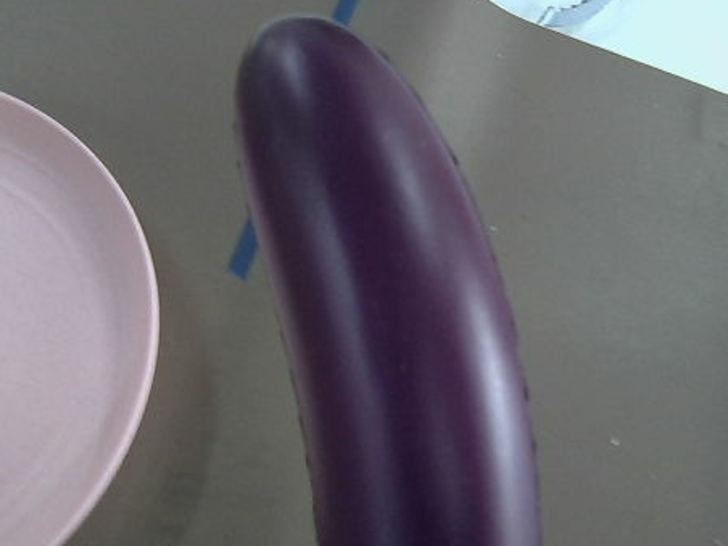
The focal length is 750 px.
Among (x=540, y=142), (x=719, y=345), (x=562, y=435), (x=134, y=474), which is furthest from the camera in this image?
(x=540, y=142)

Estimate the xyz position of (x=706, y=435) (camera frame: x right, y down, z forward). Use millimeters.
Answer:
(155, 74, 338)

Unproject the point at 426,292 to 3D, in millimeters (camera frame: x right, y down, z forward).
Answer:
(8, 2, 95)

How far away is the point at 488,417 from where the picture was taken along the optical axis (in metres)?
0.095

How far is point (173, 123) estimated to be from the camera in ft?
1.184

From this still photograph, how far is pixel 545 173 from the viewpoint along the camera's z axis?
375 millimetres

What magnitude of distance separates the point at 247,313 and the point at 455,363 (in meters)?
0.248

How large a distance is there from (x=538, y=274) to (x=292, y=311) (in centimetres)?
27.1

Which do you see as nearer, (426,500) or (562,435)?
(426,500)

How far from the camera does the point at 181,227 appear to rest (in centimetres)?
34.4

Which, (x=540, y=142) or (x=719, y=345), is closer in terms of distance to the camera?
(x=719, y=345)

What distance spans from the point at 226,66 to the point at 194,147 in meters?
0.048

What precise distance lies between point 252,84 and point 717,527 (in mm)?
309

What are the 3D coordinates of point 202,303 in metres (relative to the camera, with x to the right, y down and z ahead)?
(-0.072, 0.014, 0.333)

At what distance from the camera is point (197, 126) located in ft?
1.187

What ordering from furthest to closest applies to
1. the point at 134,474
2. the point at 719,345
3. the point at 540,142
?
the point at 540,142 → the point at 719,345 → the point at 134,474

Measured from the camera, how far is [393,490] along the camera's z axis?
0.094 meters

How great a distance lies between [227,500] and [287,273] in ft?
0.755

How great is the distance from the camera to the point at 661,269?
0.364 metres

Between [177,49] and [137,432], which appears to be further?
[177,49]

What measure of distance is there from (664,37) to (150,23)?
331 millimetres

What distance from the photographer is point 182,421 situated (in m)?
0.316

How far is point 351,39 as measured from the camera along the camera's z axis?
0.110 meters
